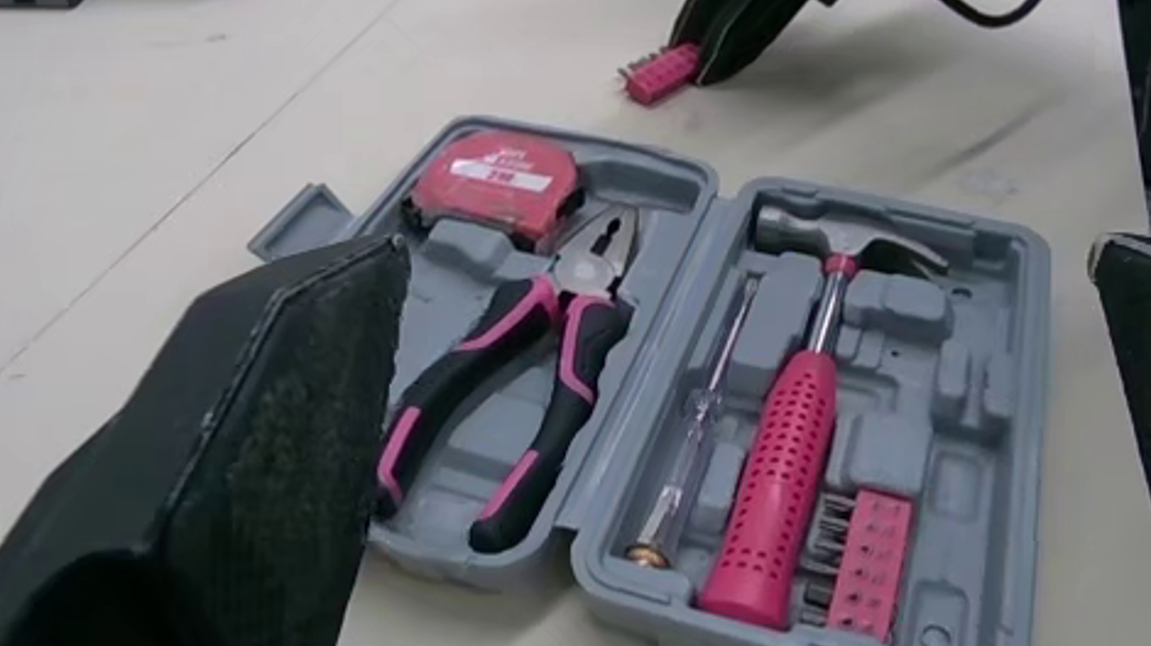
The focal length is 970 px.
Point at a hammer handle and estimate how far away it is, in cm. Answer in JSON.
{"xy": [777, 497], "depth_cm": 27.2}
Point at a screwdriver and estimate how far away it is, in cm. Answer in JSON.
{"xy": [657, 542], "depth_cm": 26.3}
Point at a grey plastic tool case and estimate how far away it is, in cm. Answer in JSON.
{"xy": [939, 356], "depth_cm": 33.3}
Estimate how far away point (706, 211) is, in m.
0.39
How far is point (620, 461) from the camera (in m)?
0.28
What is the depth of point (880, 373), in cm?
32.6
